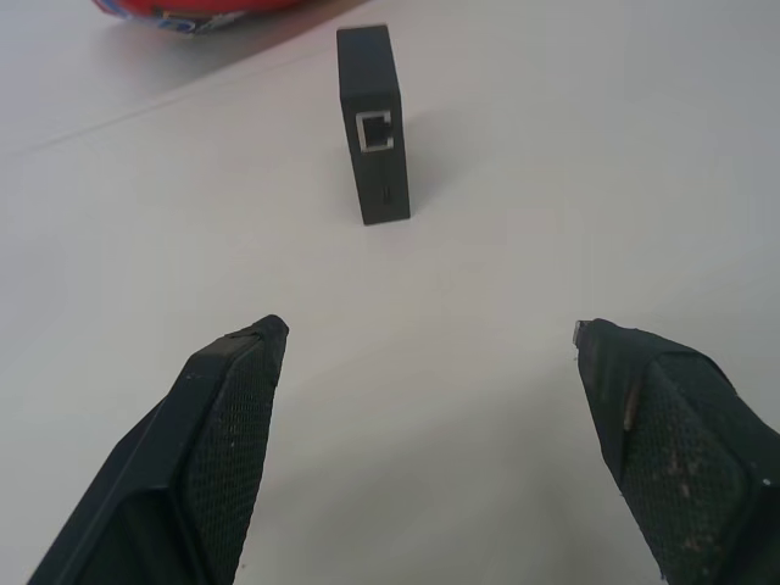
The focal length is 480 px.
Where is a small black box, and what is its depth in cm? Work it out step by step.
Position in the image: (367, 66)
Edges: (360, 28), (388, 221)
Size in pixels = √((388 − 360)² + (221 − 28)²) = 195 px
Actual size ≈ 7.1 cm
Depth = focal length × actual size / size in pixels = 480 × 7.1 / 195 = 17.5 cm
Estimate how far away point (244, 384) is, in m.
0.078
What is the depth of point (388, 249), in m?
0.186
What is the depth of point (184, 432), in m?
0.062
